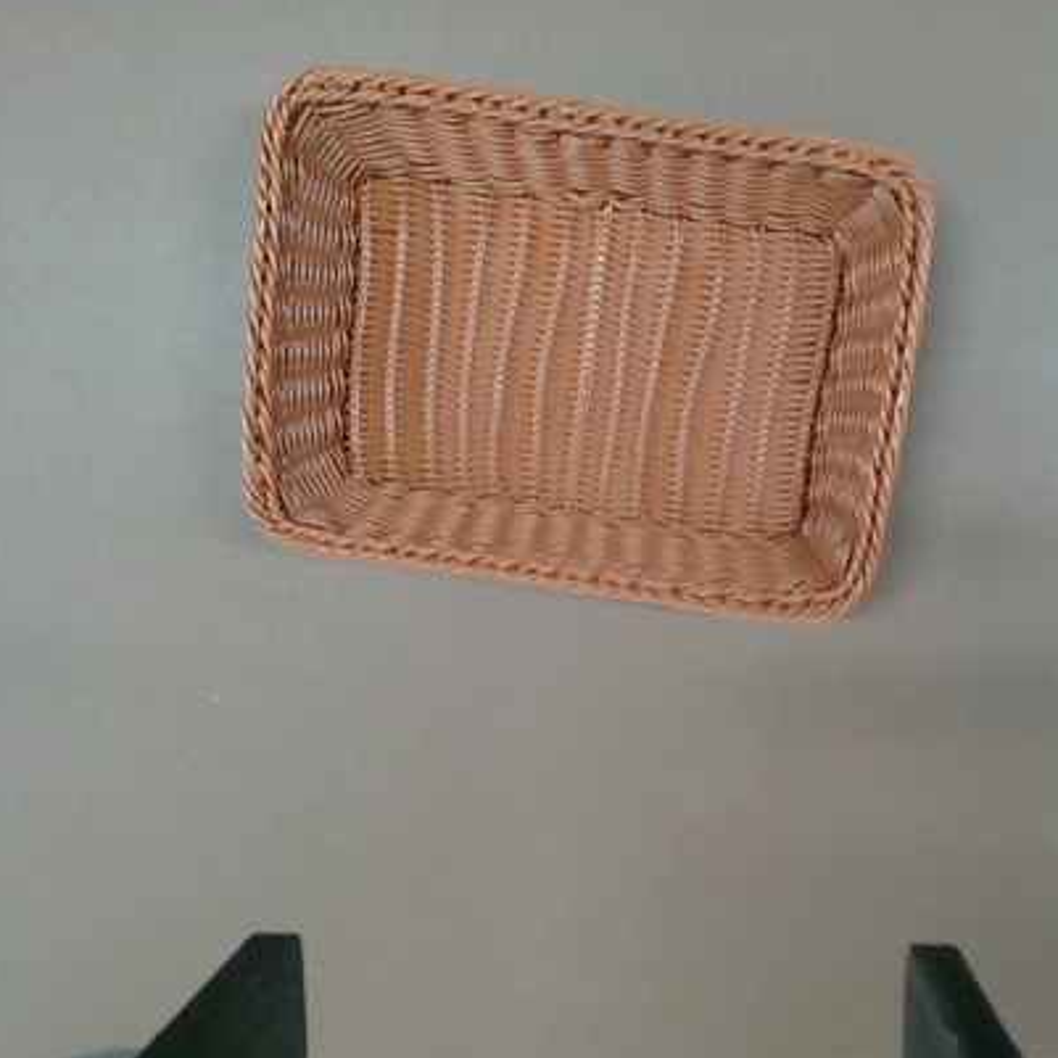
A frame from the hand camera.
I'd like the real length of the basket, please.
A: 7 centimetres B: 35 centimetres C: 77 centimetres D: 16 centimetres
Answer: B
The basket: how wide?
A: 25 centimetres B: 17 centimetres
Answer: A
